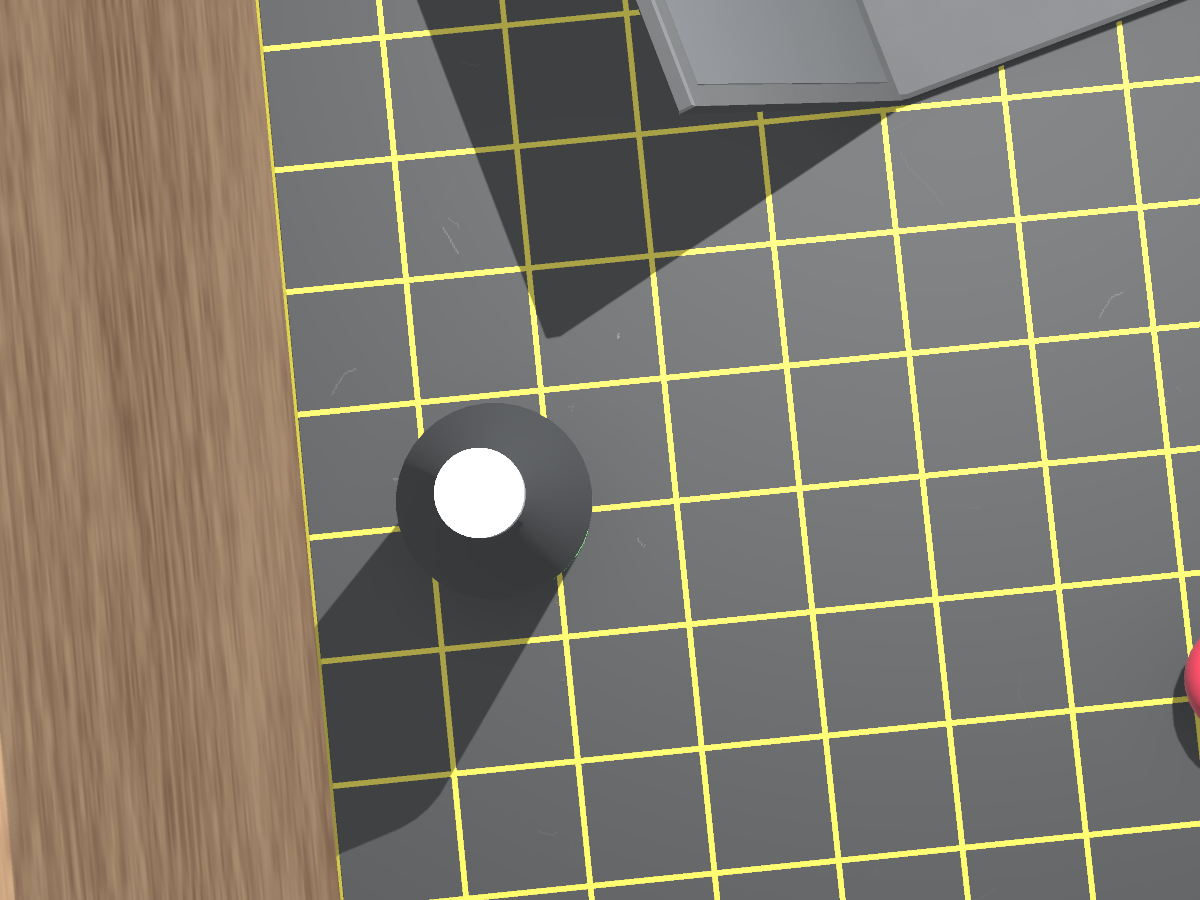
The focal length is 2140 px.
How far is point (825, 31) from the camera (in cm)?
95.9
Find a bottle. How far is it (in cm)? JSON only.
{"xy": [494, 501], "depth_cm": 71.0}
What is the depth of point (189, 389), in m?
1.858
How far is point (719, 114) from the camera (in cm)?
102.0
